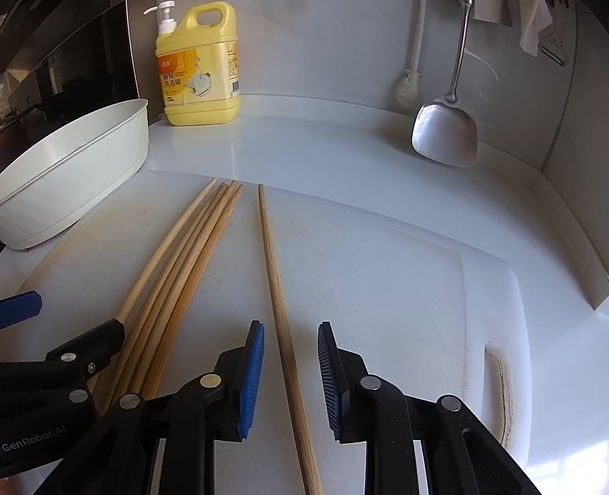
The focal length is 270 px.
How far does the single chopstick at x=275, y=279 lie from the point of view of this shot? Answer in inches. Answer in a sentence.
The single chopstick at x=275, y=279 is at a depth of 6.1 inches.

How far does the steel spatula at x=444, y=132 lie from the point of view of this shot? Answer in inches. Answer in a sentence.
The steel spatula at x=444, y=132 is at a depth of 11.6 inches.

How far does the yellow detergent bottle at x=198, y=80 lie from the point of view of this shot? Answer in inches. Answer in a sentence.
The yellow detergent bottle at x=198, y=80 is at a depth of 13.2 inches.

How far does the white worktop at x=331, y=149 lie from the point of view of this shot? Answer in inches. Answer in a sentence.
The white worktop at x=331, y=149 is at a depth of 12.6 inches.

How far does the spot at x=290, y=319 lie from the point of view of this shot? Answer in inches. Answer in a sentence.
The spot at x=290, y=319 is at a depth of 5.4 inches.

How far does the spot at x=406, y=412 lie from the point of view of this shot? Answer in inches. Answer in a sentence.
The spot at x=406, y=412 is at a depth of 2.2 inches.

